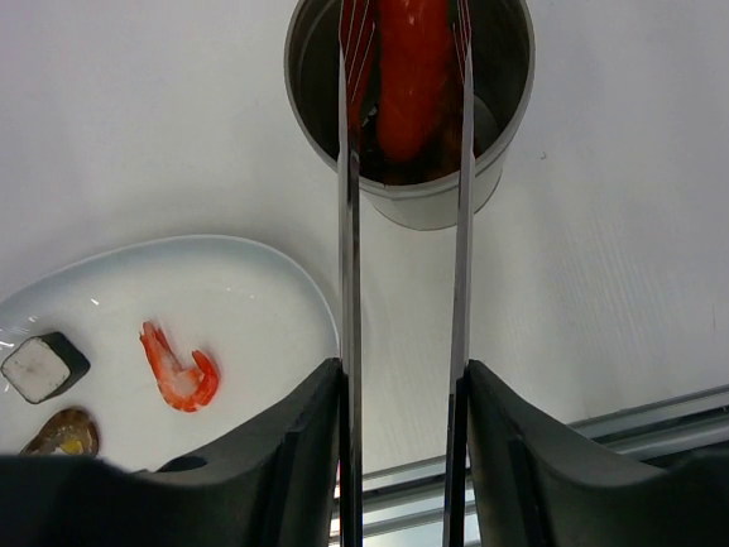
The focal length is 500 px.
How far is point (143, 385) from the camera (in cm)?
37.5
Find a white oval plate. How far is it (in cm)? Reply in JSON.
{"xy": [229, 297], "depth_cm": 36.2}
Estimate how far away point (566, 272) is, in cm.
34.5
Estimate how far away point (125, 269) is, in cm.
35.4
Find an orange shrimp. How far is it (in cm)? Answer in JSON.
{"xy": [186, 388], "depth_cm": 36.3}
